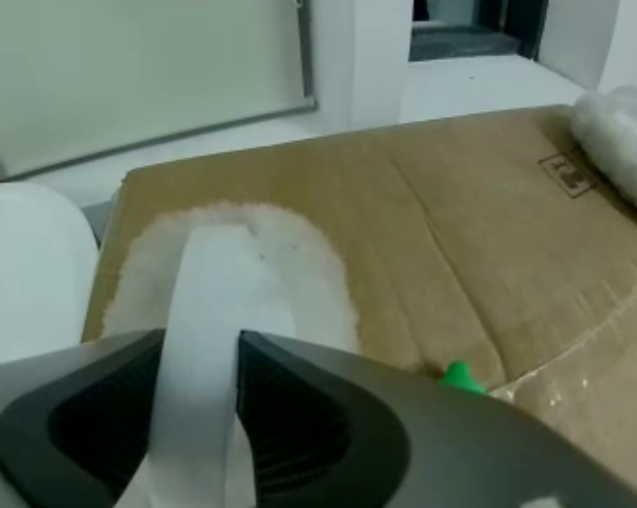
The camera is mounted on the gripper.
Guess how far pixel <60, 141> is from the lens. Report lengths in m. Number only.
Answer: 0.369
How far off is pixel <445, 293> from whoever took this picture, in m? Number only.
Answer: 0.204
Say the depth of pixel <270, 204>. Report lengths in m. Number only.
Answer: 0.232
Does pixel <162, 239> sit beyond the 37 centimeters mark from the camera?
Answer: nope
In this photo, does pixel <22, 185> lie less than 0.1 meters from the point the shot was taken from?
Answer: nope
